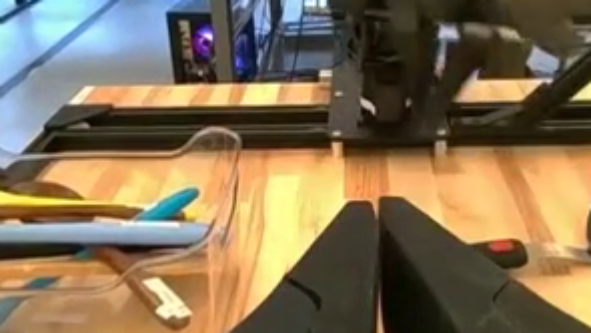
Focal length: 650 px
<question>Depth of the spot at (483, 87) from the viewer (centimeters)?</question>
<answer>81.1 cm</answer>
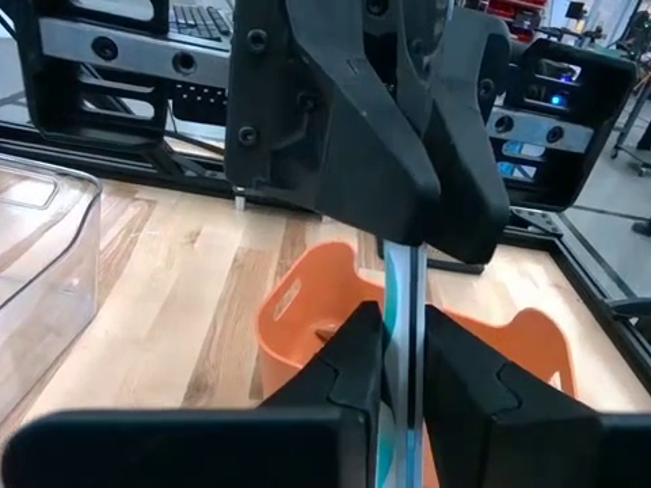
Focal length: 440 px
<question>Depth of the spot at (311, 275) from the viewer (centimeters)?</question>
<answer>35.2 cm</answer>
